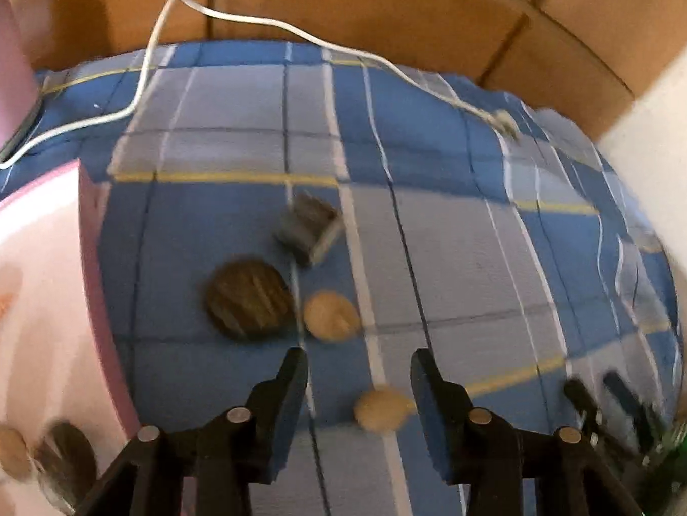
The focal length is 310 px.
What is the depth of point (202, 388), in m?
0.133
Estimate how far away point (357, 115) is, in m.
0.250
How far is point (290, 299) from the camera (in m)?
0.153
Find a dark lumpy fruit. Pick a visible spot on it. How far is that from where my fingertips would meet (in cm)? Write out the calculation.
Where the fingertips would meet: pixel (356, 354), depth ≈ 13.1 cm
Dark lumpy fruit: pixel (249, 299), depth ≈ 13.9 cm
Forward = object depth - fingertip depth = 13.9 - 13.1 = 0.8 cm
Right of the fingertips ≈ -5.0 cm
Down from the fingertips ≈ -2.3 cm
Total distance = √(forward² + right² + down²) = √(0.8² + (-5.0)² + (-2.3)²) = 5.6 cm
